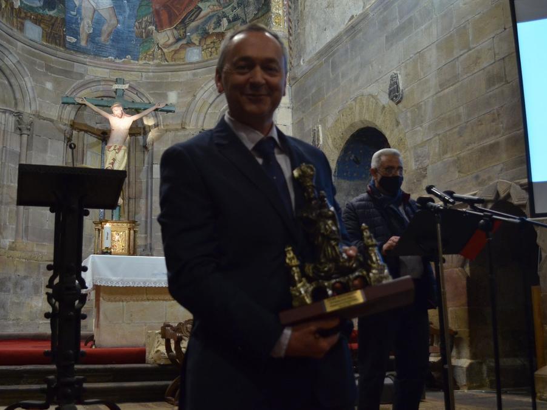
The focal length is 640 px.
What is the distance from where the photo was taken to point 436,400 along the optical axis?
17.3 feet

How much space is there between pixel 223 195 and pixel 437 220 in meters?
2.05

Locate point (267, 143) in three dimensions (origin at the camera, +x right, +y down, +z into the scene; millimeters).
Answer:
(-13, -132, 1370)

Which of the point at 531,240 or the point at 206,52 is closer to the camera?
the point at 531,240

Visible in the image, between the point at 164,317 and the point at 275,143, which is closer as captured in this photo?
the point at 275,143

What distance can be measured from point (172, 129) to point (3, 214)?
11.6ft

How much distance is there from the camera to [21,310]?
10473 mm

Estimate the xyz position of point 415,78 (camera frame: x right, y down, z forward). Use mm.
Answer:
(1731, -1543, 7801)

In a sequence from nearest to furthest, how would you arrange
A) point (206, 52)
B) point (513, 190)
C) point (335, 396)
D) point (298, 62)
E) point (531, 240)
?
point (335, 396), point (513, 190), point (531, 240), point (298, 62), point (206, 52)

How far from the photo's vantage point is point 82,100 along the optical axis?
10538 mm

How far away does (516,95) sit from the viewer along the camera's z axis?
626 centimetres

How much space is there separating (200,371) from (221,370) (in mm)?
48

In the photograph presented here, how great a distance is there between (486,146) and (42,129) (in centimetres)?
816

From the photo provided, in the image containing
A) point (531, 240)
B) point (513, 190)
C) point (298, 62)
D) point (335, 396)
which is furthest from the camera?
point (298, 62)

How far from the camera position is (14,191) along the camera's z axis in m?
11.1

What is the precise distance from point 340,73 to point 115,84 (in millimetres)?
4513

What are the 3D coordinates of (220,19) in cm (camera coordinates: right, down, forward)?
(-106, -370, 1266)

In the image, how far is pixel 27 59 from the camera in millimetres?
11412

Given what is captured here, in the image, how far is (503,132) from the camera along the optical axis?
636cm

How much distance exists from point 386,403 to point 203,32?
31.4 ft

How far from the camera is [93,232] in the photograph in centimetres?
1199

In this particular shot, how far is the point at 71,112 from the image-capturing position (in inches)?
470

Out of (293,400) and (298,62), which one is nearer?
(293,400)
